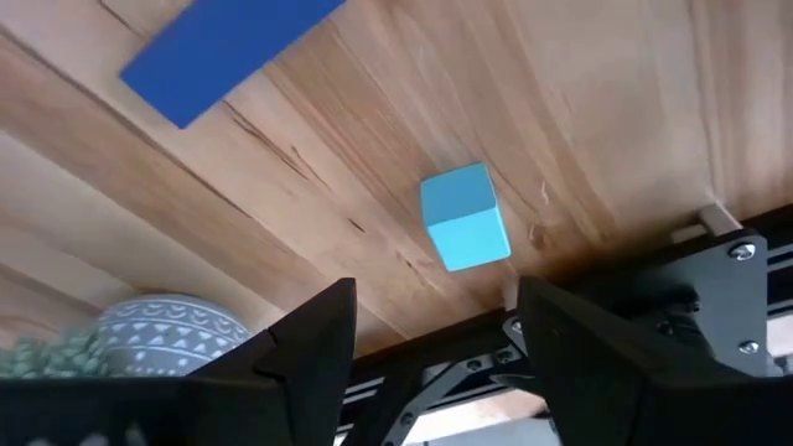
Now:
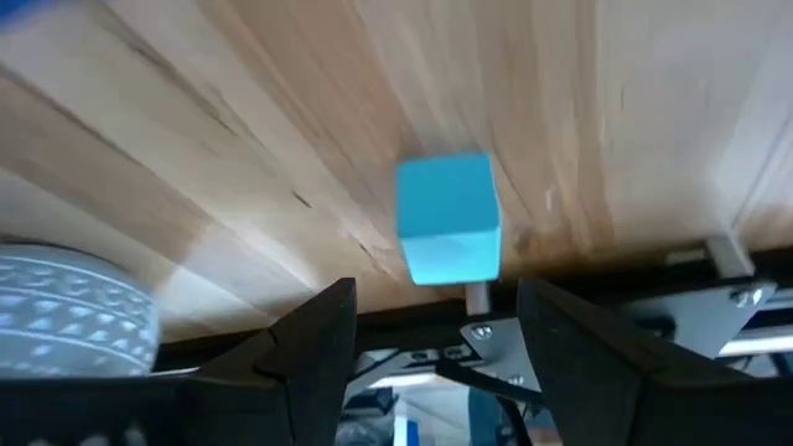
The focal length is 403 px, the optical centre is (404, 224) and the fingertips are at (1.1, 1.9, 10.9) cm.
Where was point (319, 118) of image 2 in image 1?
[363, 159]
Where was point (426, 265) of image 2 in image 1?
[453, 252]
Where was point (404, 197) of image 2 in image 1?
[428, 200]
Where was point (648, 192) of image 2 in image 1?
[626, 176]
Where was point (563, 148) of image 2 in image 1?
[539, 148]
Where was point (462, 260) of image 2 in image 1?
[476, 241]
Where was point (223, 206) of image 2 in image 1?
[302, 241]
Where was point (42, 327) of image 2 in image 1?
[182, 346]
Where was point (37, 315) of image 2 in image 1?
[178, 337]
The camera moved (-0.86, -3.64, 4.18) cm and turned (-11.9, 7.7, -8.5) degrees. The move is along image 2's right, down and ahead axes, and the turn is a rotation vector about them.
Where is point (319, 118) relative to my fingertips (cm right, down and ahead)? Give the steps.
In image 1: (363, 159)
Lens distortion: small
With the camera's turn undone = (363, 159) rotated by (11.9, -7.7, 8.5) degrees = (321, 56)
Shift in y = 56 - 118 = -62 px
Pixels from centre = 56 - 224 = -168 px
Depth = (focal length * move down - pixels from centre * move ahead) / shift = (403 * (-3.64) - (-168) * 4.18) / (-62) = (-1466.92 - (-702.24)) / (-62) = -764.68 / (-62) = 12.3 cm
Right of the camera = (x - centre x) * depth / focal length = (319 - 404) * 12.3 / 403 = -2.6 cm
Down from the camera = (y - centre y) * depth / focal length = (118 - 224) * 12.3 / 403 = -3.2 cm
Offset = (right, down, depth) - fingertips = (-2.6, -3.2, 12.3) - (1.1, 1.9, 10.9) = (-3.7, -5.1, 1.4) cm
Between the fingers? no
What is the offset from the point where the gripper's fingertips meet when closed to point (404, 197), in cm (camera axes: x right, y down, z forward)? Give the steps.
In image 1: (428, 200)
Lens distortion: small
With the camera's turn undone = (428, 200) rotated by (11.9, -7.7, 8.5) degrees = (383, 114)
Shift in y = 114 - 197 = -83 px
Pixels from centre = 114 - 224 = -110 px
Depth = (focal length * move down - pixels from centre * move ahead) / shift = (403 * (-3.64) - (-110) * 4.18) / (-83) = (-1466.92 - (-459.8)) / (-83) = -1007.12 / (-83) = 12.1 cm
Right of the camera = (x - centre x) * depth / focal length = (404 - 404) * 12.1 / 403 = 0.0 cm
Down from the camera = (y - centre y) * depth / focal length = (197 - 224) * 12.1 / 403 = -0.8 cm
Offset = (right, down, depth) - fingertips = (0.0, -0.8, 12.1) - (1.1, 1.9, 10.9) = (-1.1, -2.7, 1.2) cm
Between the fingers? no
